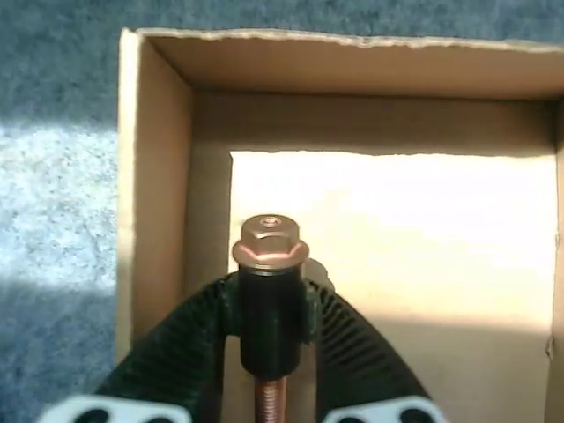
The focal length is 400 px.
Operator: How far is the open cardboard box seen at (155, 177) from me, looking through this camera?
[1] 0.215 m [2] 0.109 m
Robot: [2] 0.109 m
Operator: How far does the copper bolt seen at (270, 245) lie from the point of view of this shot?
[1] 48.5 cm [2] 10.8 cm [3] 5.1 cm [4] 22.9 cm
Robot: [2] 10.8 cm
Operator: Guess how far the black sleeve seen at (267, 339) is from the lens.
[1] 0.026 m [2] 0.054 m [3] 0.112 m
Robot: [3] 0.112 m
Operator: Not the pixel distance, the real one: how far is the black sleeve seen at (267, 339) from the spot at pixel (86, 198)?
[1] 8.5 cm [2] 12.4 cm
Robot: [1] 8.5 cm
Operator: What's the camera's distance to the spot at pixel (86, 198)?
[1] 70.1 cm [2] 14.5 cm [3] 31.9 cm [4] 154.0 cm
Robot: [2] 14.5 cm
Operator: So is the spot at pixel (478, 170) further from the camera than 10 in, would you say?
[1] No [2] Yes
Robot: [1] No
